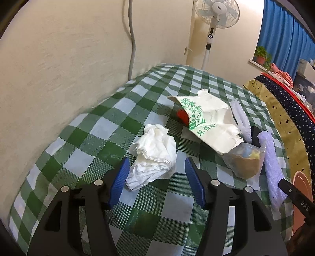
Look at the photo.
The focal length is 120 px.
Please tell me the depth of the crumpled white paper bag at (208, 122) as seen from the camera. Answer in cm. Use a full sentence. As far as I can tell, the crumpled white paper bag at (208, 122) is 15.7 cm from the camera.
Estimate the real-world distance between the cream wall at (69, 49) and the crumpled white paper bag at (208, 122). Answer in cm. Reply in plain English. Straight-line distance, the cream wall at (69, 49) to the crumpled white paper bag at (208, 122): 22.7 cm.
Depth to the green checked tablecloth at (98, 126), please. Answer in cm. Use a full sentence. Seen from the camera, the green checked tablecloth at (98, 126) lies at a depth of 14.9 cm.
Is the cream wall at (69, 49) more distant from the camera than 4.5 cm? Yes
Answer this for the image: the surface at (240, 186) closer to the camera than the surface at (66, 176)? No
